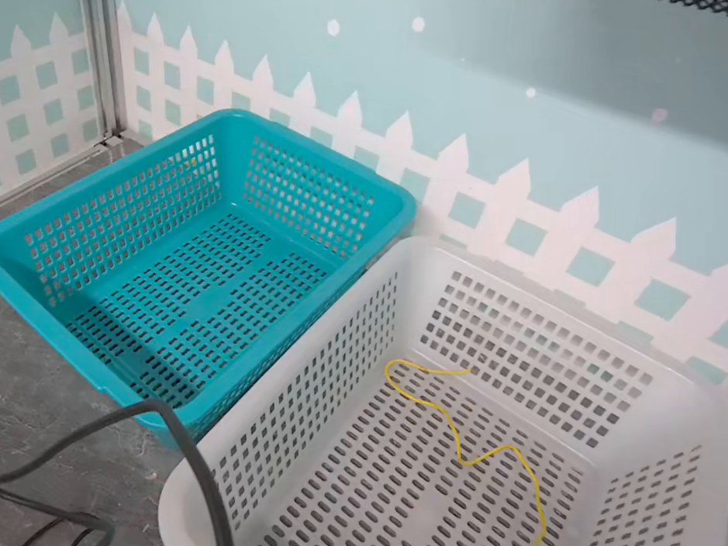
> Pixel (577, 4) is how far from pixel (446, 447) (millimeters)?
About 345mm.
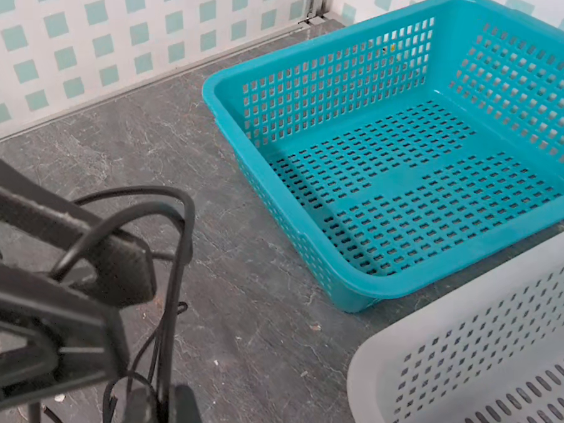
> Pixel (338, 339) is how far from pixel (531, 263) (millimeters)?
About 143mm.
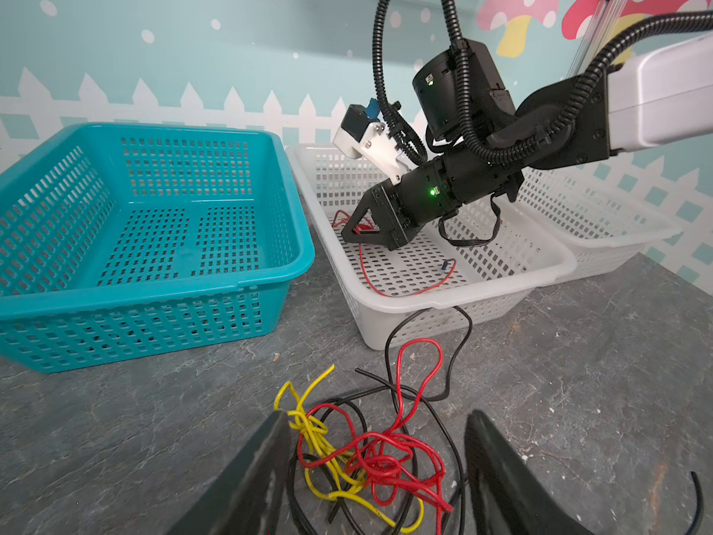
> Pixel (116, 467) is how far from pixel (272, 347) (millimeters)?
About 133mm.
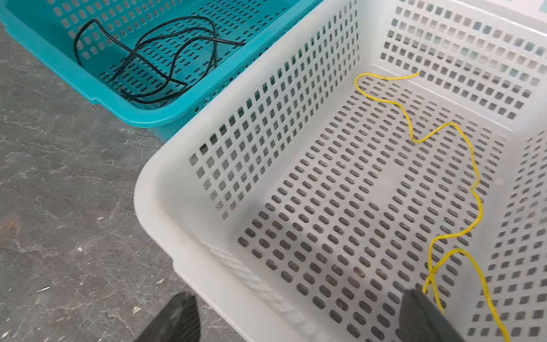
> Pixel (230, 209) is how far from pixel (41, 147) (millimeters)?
About 228mm.
